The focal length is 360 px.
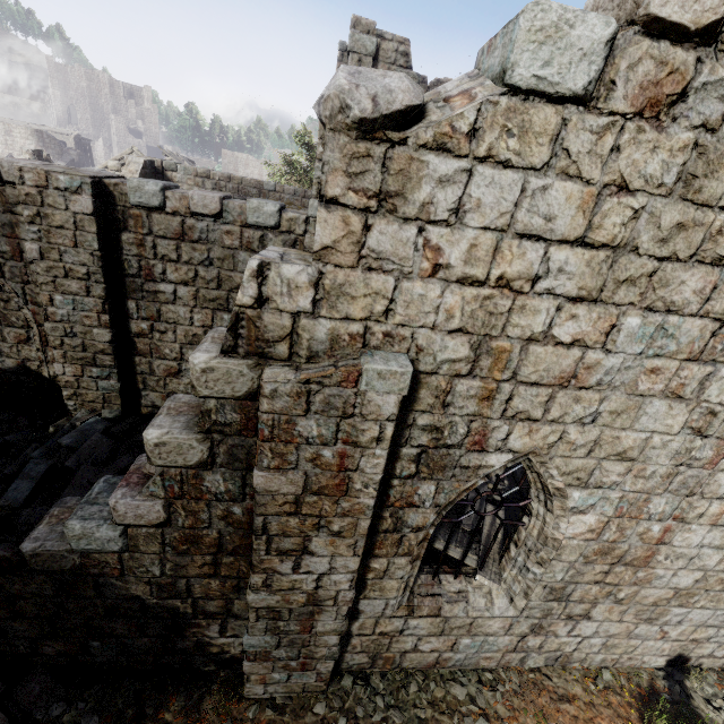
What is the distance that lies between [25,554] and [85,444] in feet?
12.2

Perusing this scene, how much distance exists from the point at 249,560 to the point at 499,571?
403 centimetres

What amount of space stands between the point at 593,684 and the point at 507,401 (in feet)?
21.1

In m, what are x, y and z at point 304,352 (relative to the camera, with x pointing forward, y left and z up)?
(3.42, 0.54, 0.09)

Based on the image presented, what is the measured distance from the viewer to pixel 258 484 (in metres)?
3.67

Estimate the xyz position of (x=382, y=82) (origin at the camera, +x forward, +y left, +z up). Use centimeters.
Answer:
(264, -15, 204)

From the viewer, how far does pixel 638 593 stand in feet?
19.0

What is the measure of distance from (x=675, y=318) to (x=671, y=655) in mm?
7120

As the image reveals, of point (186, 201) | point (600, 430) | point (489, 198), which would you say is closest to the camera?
point (489, 198)

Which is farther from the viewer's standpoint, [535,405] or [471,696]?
[471,696]

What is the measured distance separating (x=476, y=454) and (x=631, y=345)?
1.97 m

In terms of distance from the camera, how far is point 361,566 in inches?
195

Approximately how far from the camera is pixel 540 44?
8.07 ft

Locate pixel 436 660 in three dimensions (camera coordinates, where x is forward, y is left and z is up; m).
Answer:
(6.23, -1.27, -5.13)

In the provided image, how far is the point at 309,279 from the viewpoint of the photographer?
311 cm

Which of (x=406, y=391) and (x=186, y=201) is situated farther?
(x=186, y=201)

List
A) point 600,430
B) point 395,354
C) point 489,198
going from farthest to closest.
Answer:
point 600,430 > point 395,354 > point 489,198

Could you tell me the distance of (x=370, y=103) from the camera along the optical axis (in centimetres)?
253

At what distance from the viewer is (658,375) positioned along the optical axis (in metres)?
3.93

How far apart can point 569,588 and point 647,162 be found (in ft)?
19.3

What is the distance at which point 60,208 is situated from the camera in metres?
6.81

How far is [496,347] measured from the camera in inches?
141
